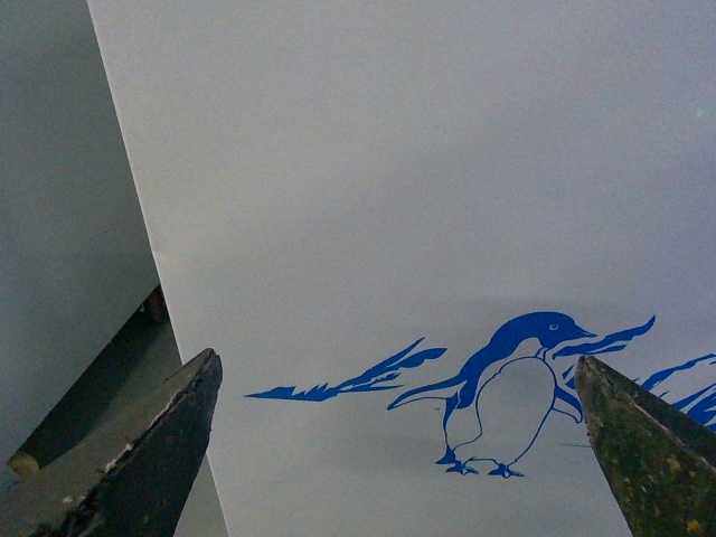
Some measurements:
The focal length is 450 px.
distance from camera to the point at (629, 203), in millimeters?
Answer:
Maybe 180 millimetres.
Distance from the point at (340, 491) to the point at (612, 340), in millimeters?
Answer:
I get 189 millimetres.
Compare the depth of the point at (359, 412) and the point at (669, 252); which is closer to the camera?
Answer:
The nearer one is the point at (669, 252).
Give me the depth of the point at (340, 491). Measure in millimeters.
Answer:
Estimated at 290 millimetres.
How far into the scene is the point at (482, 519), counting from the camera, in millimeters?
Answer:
Approximately 296 millimetres.
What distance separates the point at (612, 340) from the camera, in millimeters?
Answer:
213 millimetres, roughly.
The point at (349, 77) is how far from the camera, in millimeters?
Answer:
Roughly 163 millimetres from the viewpoint.
